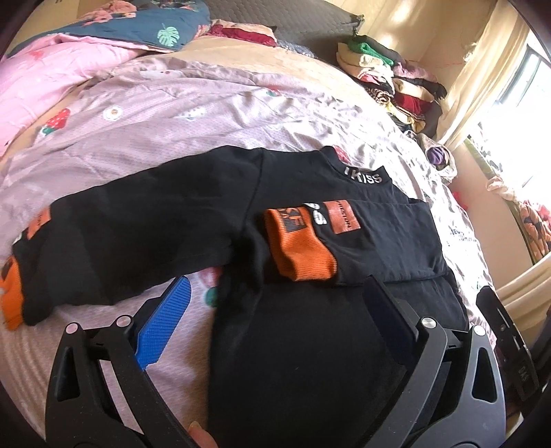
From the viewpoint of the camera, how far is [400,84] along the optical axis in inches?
47.89

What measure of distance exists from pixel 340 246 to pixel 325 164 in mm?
142

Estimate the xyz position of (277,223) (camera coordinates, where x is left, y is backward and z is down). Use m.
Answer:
(-0.002, -0.213, 0.004)

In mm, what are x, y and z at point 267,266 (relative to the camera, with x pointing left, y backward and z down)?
(7, -196, 44)

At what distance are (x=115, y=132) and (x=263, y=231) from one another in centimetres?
25.6

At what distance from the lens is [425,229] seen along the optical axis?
0.330 m

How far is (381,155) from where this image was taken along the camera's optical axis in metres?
0.477

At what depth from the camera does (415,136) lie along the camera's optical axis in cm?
138.0

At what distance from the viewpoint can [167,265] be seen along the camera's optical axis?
157mm

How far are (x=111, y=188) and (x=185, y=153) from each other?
10.7cm

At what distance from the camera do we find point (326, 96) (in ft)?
1.828

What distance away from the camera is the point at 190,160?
0.225 meters

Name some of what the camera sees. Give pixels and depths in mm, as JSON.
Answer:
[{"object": "small black sweater", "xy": [296, 241], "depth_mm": 216}]

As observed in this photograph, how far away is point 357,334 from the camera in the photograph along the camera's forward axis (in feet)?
0.574

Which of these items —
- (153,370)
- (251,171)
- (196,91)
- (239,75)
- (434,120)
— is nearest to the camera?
(153,370)

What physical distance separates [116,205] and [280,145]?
25.5 centimetres

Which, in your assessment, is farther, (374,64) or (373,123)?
(374,64)

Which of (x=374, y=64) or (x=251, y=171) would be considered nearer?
(x=251, y=171)
